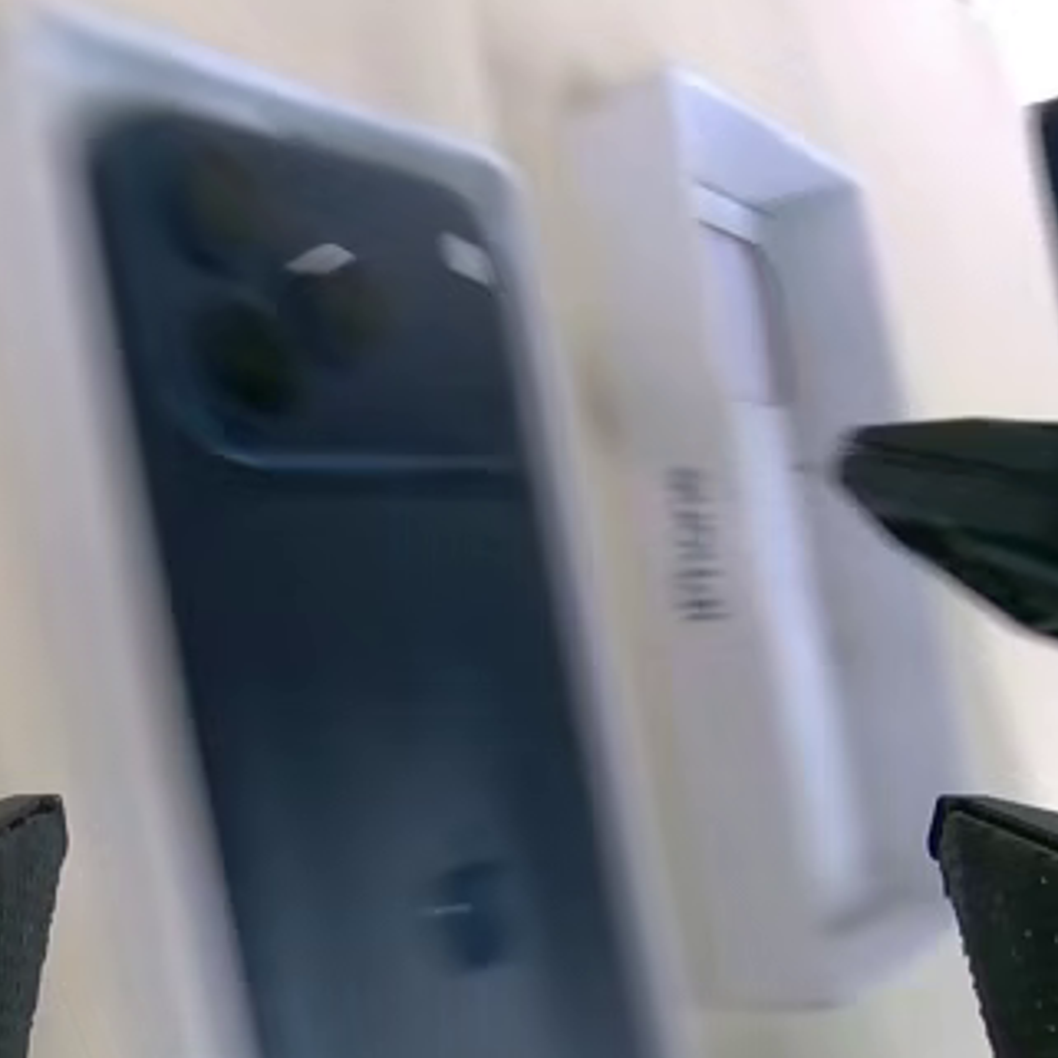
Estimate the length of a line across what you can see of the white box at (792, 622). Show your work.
Actual span ≈ 19.5 cm
Endpoints: (717, 92), (846, 999)
Apparent span = √((846 - 717)² + (999 - 92)²) = 916 px
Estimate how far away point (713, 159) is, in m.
0.297
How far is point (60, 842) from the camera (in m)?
0.105
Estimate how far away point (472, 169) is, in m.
0.213
